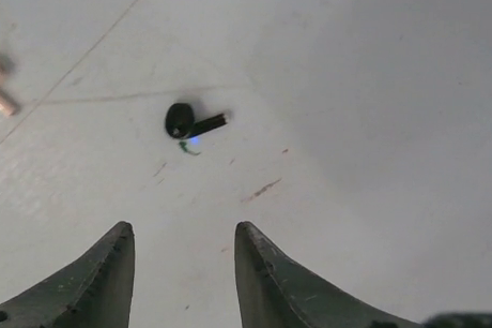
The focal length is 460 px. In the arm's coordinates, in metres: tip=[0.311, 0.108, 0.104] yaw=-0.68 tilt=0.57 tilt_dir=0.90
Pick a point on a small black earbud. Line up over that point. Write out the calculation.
Small black earbud: at (182, 125)
Going straight down, the gripper lands at: (185, 152)
Error right in the picture ≈ -0.002 m
Error up in the picture ≈ 0.015 m
Picture right, in the arm's axes = (cos(yaw), sin(yaw)) = (cos(-0.68), sin(-0.68)) = (0.778, -0.629)
Picture up, in the arm's axes = (-sin(yaw), cos(yaw)) = (0.629, 0.778)
Move = error right × picture right + error up × picture up = -0.002 × (0.778, -0.629) + 0.015 × (0.629, 0.778) = (0.008, 0.013) m
New position = tip + move = (0.311, 0.108) + (0.008, 0.013) = (0.319, 0.121) m
Length of the move = √(0.008² + 0.013²) = 0.015 m
Lined up before moving (within 0.02 m)? 0.015 < 0.02, so yes
